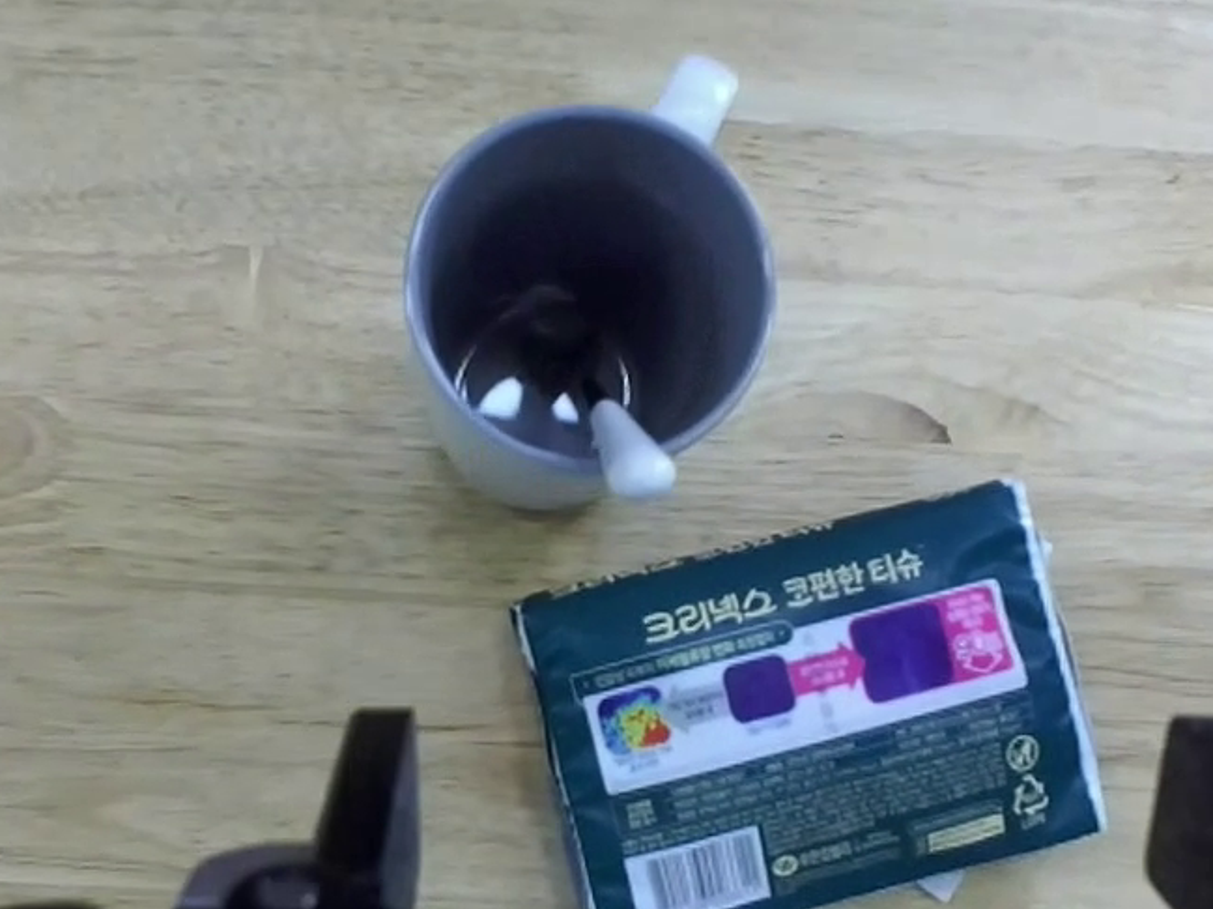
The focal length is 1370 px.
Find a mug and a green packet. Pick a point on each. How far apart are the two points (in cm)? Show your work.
Mug: pixel (591, 236), depth ≈ 37.3 cm
Green packet: pixel (806, 685), depth ≈ 40.1 cm
Offset across the image ≈ 13.9 cm
Depth offset = 40.1 - 37.3 = 2.8 cm
Straight-line distance = √(offset across the image² + depth offset²) = √(13.9² + 2.8²) = 14.2 cm
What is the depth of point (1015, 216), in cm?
44.8
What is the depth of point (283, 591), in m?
0.422
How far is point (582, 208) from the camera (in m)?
0.356
